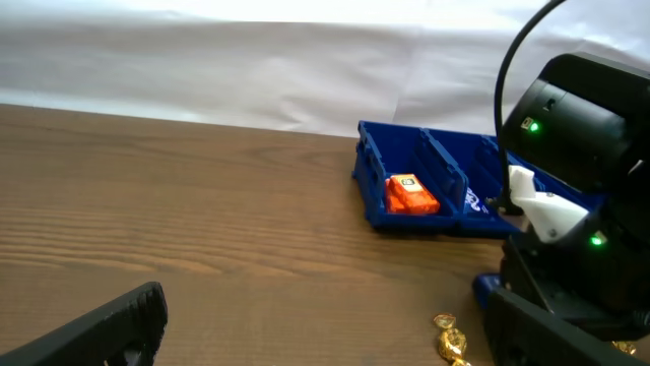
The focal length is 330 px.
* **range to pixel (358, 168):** 482 mm
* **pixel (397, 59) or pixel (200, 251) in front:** pixel (200, 251)
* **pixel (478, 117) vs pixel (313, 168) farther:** pixel (478, 117)
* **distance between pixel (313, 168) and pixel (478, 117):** 337 mm
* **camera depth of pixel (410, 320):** 299 mm
